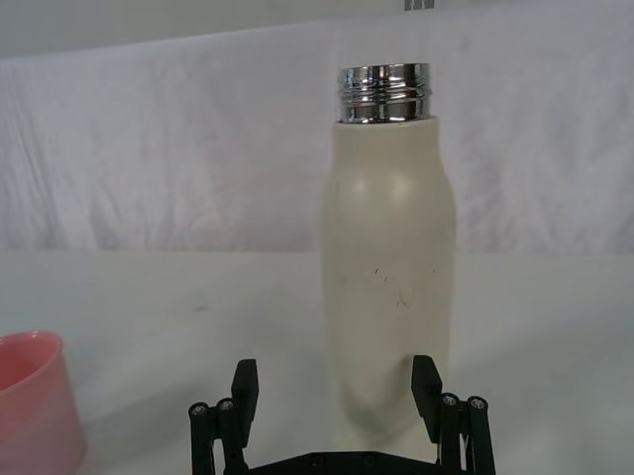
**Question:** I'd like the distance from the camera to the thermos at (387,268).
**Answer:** 17.5 cm.

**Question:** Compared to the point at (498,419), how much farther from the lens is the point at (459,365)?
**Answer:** 5.3 cm.

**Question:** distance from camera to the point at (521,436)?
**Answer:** 25.1 cm.

